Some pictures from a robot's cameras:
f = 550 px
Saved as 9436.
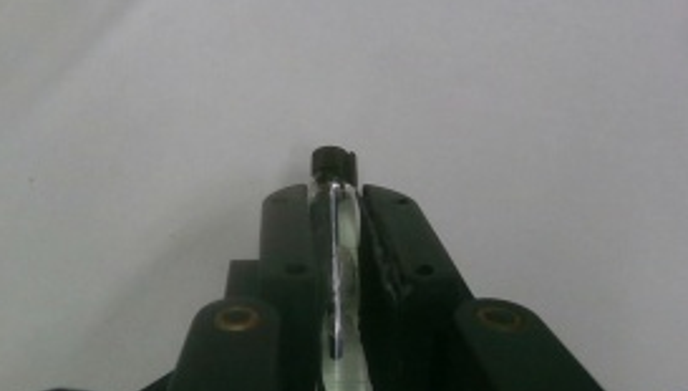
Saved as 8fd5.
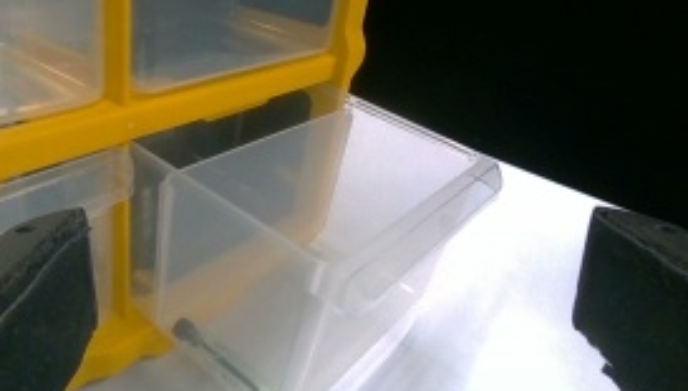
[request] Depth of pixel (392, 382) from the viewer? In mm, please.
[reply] 258 millimeters
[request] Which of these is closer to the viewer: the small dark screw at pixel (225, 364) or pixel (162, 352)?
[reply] the small dark screw at pixel (225, 364)
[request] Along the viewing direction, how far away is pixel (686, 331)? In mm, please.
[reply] 76 millimeters
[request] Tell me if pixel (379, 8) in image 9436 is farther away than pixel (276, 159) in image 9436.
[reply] yes
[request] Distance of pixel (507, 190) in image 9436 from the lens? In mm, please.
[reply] 140 millimeters
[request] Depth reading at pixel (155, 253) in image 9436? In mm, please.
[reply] 110 millimeters
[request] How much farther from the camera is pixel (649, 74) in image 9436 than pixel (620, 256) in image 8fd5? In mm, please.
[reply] 85 millimeters
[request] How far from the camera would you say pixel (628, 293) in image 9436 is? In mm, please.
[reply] 135 millimeters
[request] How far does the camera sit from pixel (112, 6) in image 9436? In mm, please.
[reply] 135 millimeters
